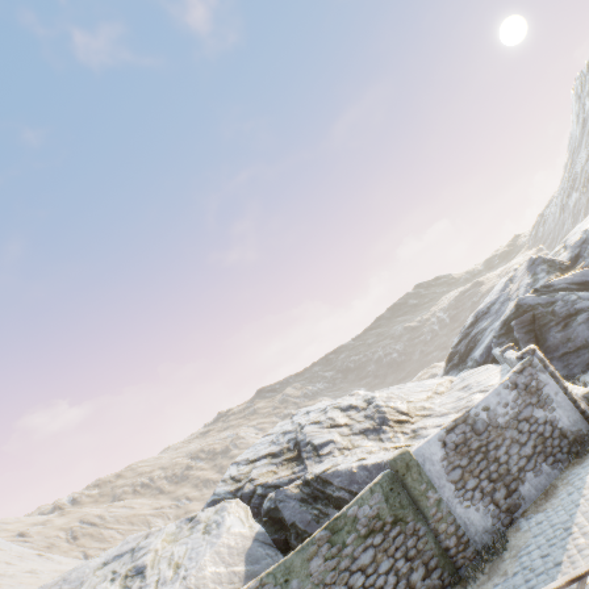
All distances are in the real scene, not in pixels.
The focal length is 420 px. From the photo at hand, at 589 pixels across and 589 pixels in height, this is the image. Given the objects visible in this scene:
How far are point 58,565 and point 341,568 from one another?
217ft

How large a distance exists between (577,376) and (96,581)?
69.5ft

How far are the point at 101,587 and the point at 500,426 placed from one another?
12184mm

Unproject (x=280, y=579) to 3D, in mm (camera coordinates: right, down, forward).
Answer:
(-240, 6452, 9576)

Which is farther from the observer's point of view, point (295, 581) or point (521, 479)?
point (521, 479)

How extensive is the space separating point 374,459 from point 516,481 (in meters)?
4.30

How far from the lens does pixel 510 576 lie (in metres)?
8.64

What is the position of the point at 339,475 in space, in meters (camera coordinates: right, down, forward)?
(1.53, 5.79, 13.29)

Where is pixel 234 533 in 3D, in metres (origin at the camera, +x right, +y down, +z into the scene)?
(-1.71, 7.26, 13.03)

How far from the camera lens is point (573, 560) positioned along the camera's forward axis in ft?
25.2

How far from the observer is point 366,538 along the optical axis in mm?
10105

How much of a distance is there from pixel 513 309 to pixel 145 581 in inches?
845

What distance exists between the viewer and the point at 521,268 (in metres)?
30.2

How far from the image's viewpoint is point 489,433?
11.6 metres

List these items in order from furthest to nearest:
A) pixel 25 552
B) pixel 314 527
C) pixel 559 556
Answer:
pixel 25 552
pixel 314 527
pixel 559 556

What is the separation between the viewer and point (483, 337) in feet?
95.5

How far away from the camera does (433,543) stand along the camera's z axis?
33.5 ft

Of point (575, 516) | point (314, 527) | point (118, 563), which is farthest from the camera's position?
point (118, 563)

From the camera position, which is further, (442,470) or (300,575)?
(442,470)

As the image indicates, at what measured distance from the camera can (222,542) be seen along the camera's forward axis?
12606 mm

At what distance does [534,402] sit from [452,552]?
5.13 meters

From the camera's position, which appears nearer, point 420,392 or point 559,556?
point 559,556

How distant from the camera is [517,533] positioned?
1004cm
